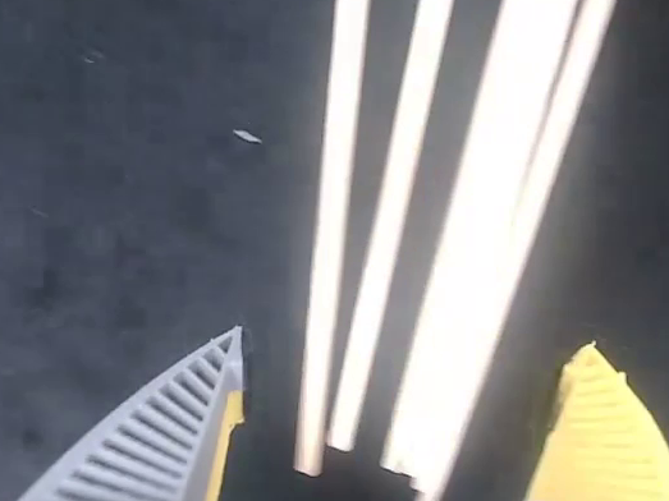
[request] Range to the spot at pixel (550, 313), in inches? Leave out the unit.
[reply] 7.5
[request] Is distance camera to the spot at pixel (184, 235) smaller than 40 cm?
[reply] Yes.
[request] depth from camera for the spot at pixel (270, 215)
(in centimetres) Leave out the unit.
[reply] 17.1
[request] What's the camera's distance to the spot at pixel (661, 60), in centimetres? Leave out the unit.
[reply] 17.1
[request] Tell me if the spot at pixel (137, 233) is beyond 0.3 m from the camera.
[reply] No.
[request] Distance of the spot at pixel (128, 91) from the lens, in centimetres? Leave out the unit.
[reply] 15.5
